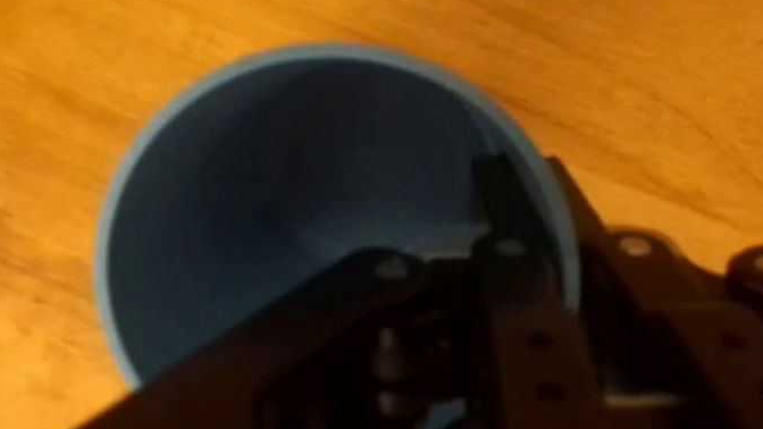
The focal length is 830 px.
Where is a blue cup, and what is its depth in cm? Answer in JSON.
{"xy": [295, 166], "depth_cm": 21.2}
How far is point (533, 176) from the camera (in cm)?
14.0
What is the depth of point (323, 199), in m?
0.22
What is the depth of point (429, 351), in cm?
12.0
